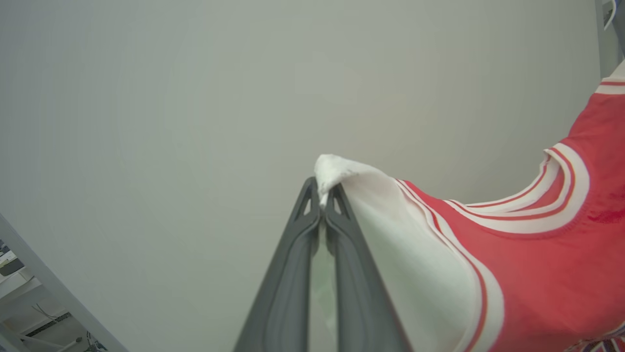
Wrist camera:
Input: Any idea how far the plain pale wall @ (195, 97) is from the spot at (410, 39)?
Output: around 0.396 metres
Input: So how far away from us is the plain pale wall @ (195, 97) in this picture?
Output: around 0.383 metres
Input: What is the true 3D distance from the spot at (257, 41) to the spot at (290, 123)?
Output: around 0.143 metres
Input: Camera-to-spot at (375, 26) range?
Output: around 0.421 metres
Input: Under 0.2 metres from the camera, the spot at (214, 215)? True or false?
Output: false
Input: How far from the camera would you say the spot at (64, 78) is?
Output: around 0.349 metres
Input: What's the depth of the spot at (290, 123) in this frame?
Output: around 0.426 metres
